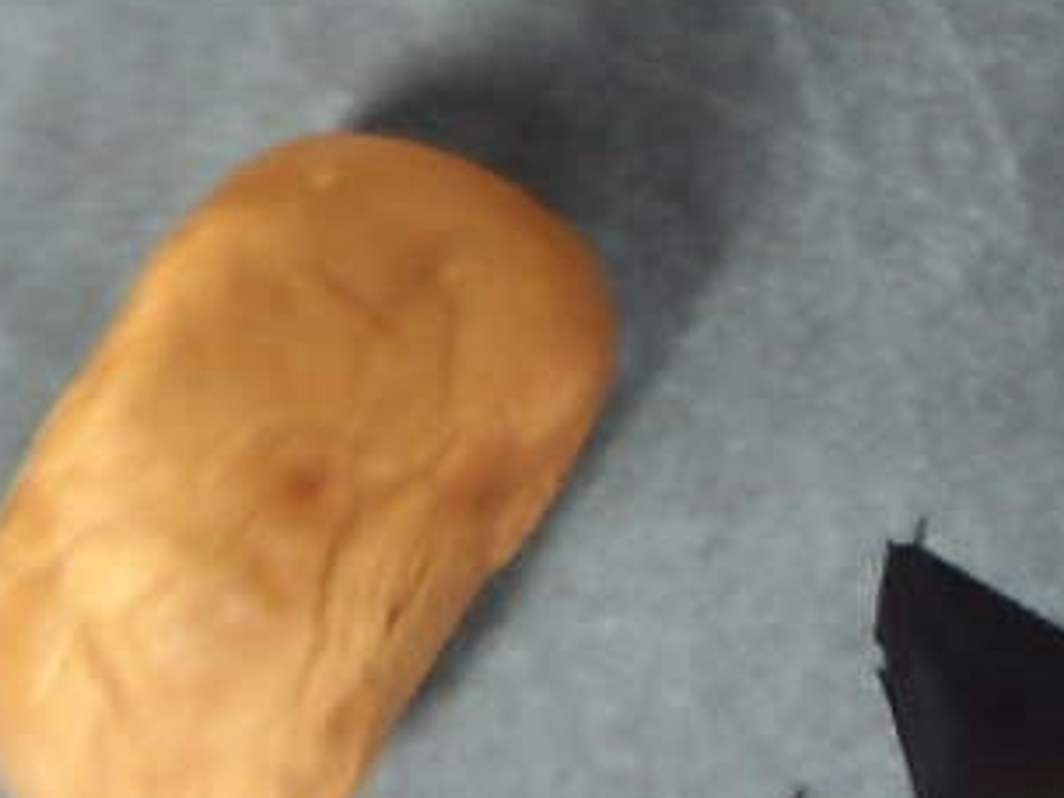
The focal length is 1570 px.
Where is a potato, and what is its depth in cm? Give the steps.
Pixel: (292, 505)
Edges: (74, 382), (453, 634)
Span in the image = √((453 - 74)² + (634 - 382)²) = 455 px
Physical span ≈ 4.7 cm
Distance from the camera = focal length · physical span / span in the image = 1570 · 4.7 / 455 = 16.2 cm
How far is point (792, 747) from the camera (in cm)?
18.9
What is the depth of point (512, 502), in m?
0.159
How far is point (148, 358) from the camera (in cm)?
15.9
